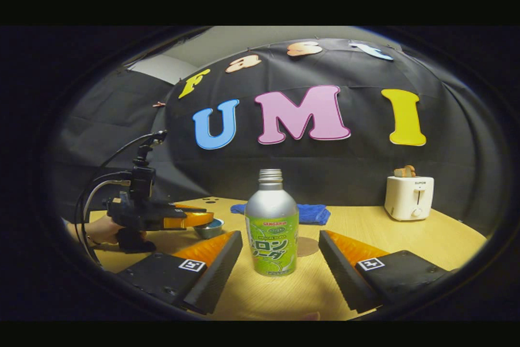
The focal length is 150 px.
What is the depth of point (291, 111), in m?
0.48
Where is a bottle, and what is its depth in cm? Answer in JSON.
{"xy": [271, 210], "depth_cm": 15.6}
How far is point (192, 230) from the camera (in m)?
0.31
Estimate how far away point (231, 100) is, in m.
0.53
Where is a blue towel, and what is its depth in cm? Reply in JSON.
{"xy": [314, 215], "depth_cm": 38.9}
